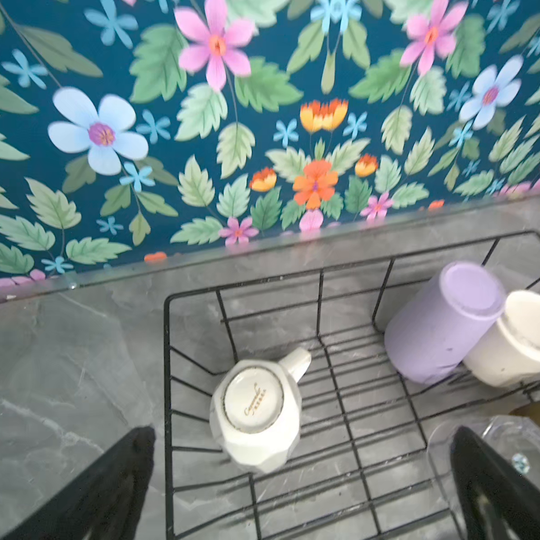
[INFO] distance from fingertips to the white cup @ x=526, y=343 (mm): 303
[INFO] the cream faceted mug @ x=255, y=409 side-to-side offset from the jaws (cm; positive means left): +3.4
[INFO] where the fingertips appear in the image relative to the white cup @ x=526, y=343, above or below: below
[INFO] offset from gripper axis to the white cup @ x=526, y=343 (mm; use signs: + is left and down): -225, +105
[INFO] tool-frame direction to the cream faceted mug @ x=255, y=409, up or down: down
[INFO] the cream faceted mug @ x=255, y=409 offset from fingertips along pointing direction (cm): 10.0
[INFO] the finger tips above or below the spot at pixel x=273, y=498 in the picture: above
